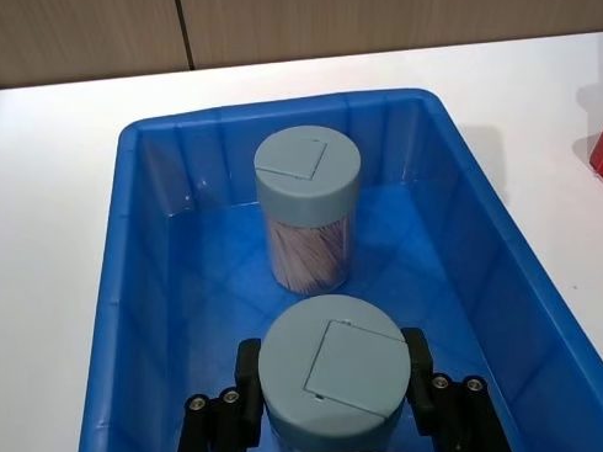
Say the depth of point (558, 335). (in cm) 17.7 cm
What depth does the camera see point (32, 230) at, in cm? 30.6 cm
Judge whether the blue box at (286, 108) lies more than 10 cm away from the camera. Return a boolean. true
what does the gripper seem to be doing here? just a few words picking or placing a grey-lidded container
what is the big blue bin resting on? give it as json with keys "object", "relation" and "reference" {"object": "blue bin", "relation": "on", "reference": "white table"}
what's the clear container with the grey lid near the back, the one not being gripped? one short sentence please it's a small jar of toothpicks.
